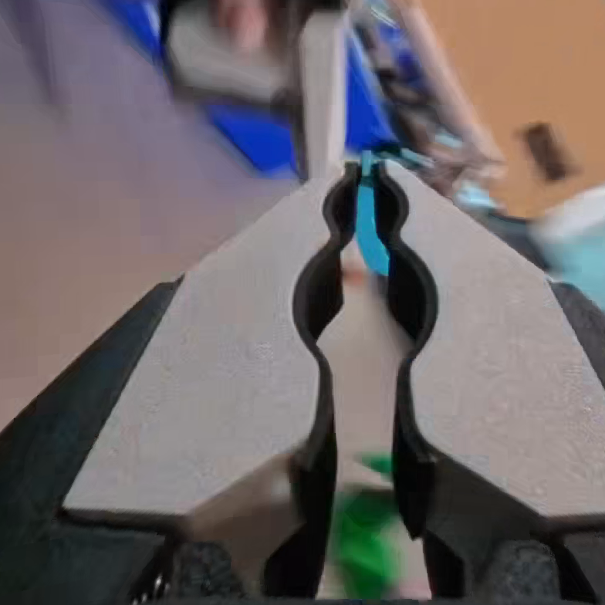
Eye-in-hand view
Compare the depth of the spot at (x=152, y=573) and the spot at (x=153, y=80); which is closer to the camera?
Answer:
the spot at (x=152, y=573)
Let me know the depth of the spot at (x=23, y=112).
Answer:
24.8 centimetres
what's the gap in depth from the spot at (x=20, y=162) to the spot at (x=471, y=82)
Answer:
39.9 centimetres
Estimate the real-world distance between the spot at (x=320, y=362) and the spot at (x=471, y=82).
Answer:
63.3 centimetres
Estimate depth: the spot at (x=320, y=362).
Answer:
8.4 centimetres
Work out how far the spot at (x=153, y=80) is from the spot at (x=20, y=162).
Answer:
15.8 centimetres
